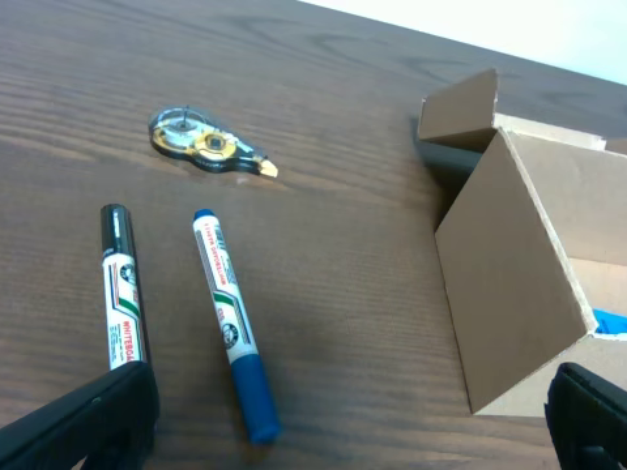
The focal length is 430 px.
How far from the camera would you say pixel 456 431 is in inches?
8.67

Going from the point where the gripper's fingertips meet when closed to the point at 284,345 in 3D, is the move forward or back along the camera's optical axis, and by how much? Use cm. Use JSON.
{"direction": "forward", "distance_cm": 13.9}

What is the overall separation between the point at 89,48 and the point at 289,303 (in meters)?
0.295

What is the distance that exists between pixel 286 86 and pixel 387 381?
28.7 centimetres

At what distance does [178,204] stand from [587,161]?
0.269 meters

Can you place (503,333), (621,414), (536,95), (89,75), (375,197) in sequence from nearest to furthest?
1. (621,414)
2. (503,333)
3. (375,197)
4. (89,75)
5. (536,95)

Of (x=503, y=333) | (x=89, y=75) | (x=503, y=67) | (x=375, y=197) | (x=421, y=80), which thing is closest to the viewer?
(x=503, y=333)

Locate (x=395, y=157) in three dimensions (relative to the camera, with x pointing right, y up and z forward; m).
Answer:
(0.072, 0.068, 0.367)

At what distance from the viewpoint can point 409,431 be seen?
8.51 inches

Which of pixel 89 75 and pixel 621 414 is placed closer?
pixel 621 414

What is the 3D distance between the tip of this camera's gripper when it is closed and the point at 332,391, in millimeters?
137

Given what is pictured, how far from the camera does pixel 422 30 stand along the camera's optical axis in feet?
1.861

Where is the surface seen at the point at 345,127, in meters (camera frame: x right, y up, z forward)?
(0.029, 0.097, 0.380)

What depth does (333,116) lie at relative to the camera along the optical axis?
15.22 inches

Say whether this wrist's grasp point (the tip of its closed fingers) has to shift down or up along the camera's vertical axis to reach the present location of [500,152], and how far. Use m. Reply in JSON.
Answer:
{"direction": "up", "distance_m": 0.081}

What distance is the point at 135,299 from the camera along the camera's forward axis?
0.222m

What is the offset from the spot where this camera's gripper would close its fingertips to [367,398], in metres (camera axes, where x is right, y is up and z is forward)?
(0.022, -0.053, 0.129)

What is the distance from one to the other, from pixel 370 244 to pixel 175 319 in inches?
5.30

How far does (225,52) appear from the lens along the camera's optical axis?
0.419m

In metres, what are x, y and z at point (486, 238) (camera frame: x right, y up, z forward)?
(0.101, -0.002, 0.240)

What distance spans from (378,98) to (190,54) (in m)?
0.184

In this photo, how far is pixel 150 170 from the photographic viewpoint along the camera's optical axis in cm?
29.9

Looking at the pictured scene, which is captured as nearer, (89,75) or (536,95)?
(89,75)

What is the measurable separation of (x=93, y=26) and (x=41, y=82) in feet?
0.325

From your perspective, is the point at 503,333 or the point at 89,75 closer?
the point at 503,333

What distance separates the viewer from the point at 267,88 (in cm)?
39.6

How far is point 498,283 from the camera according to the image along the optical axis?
22.5cm
